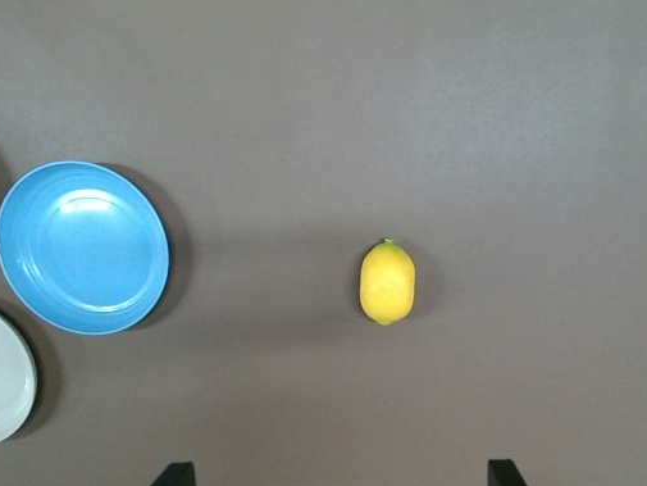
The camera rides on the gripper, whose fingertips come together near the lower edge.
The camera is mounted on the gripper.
[request] Tell me the gap between the fingertips and the yellow lemon. Report lengths in m. Reply in plain English.
[reply] That's about 0.356 m.
